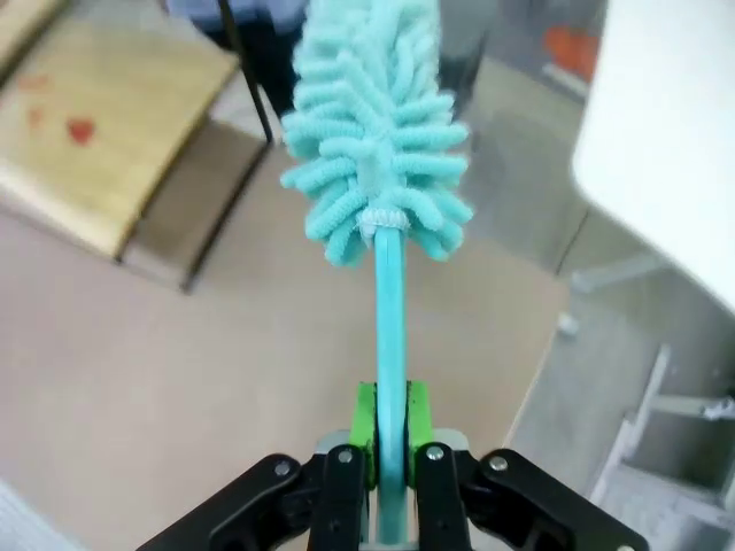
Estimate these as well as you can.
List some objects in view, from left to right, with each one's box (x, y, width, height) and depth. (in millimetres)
wooden shelf: [0, 17, 237, 240], 294 mm
wooden shelf: [122, 121, 143, 164], 444 mm
orange object: [544, 26, 55, 56], 1476 mm
white table: [572, 0, 163, 311], 501 mm
white metal stand: [589, 346, 146, 203], 1056 mm

